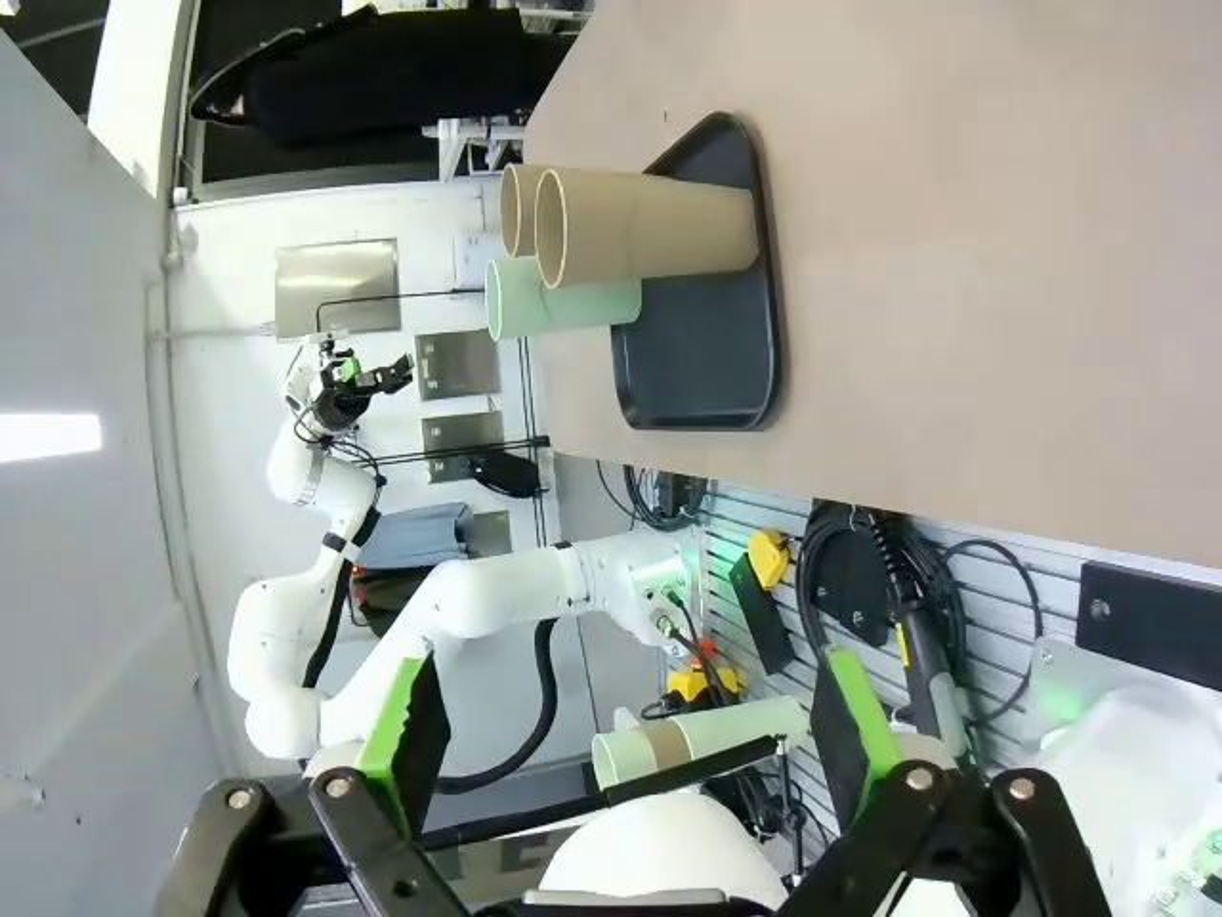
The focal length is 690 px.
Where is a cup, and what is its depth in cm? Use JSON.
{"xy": [604, 224], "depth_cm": 44.3}
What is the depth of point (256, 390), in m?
3.837
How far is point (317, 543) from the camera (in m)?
3.989
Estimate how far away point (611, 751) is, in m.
0.709
